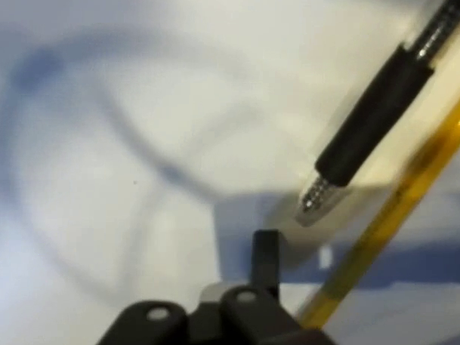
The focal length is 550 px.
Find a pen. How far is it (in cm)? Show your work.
Position in the image: (397, 83)
Edge pixels: (387, 59), (422, 86)
Size in the image = √((422 - 387)² + (86 - 59)²) = 44 px
Real size ≈ 1.1 cm
Depth = focal length · real size / size in the image = 550 · 1.1 / 44 = 13.8 cm
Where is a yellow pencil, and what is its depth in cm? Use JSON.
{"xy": [437, 153], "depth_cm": 15.3}
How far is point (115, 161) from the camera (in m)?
0.16
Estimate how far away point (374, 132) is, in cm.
14.4
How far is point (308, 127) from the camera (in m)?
0.15
